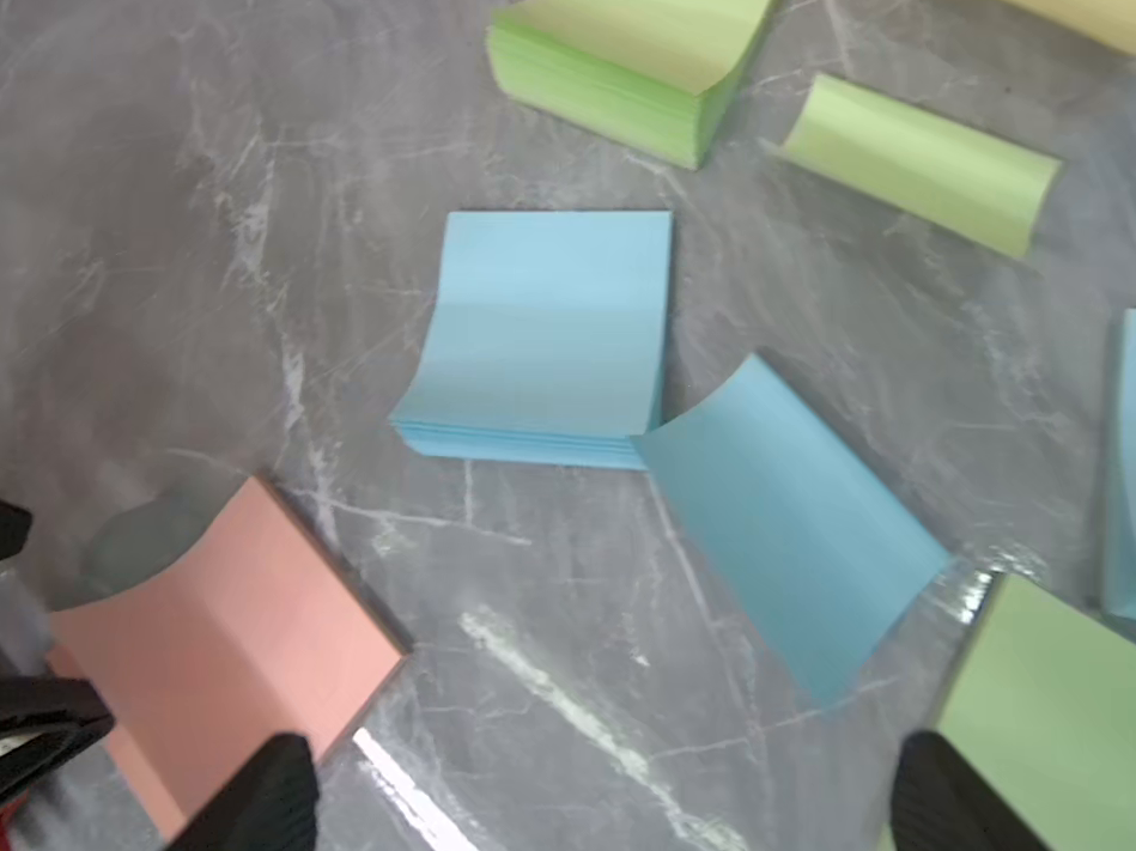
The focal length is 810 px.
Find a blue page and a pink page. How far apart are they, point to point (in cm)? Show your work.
Blue page: pixel (793, 521), depth ≈ 22.5 cm
Pink page: pixel (235, 650), depth ≈ 25.3 cm
Offset in the image plane ≈ 17.5 cm
Depth offset = 25.3 − 22.5 = 2.8 cm
Total distance = √(offset in the image plane² + depth offset²) = √(17.5² + 2.8²) = 17.7 cm
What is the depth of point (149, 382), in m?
0.29
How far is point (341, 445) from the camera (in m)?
0.27
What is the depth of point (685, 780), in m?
0.22
